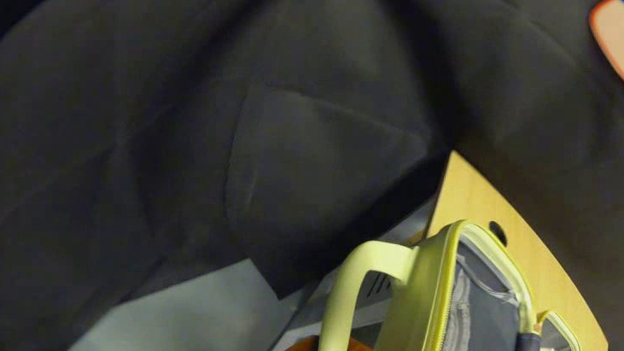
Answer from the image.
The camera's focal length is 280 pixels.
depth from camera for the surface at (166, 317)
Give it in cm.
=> Somewhere near 71.7 centimetres.
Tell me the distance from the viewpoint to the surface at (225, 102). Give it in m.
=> Roughly 0.444 metres.
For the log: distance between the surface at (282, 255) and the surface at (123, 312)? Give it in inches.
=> roughly 24.2 inches
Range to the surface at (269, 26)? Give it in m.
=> 0.360 metres.
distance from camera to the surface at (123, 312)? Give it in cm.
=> It's about 65.1 centimetres away.
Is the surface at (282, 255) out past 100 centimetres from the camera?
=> No
